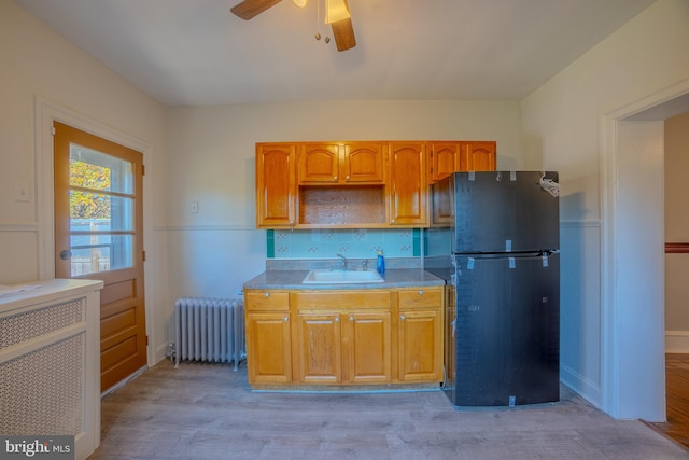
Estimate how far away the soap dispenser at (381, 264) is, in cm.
242.5
